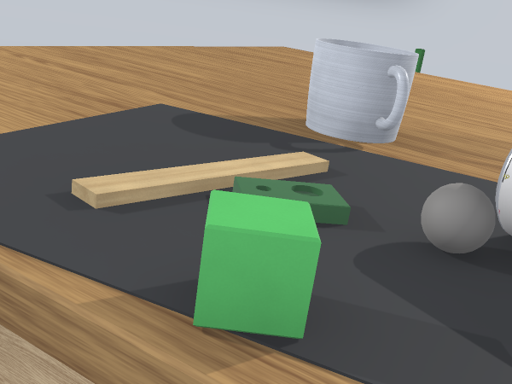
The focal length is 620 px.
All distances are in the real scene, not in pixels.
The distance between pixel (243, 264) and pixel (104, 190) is 13.3 cm.
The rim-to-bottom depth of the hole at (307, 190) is 0.4 cm.
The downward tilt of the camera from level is 18°.
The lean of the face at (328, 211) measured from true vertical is 0°.
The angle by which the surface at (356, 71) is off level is 89°.
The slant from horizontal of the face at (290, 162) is 2°.
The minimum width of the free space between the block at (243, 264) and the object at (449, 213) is 9.3 cm.
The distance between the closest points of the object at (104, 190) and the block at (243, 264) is 8.6 cm.
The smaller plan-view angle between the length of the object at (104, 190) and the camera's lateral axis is 44°.
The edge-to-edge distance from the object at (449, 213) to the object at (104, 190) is 10.7 cm.
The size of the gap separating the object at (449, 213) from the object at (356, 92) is 20.1 cm.
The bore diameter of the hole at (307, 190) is 1.9 cm.
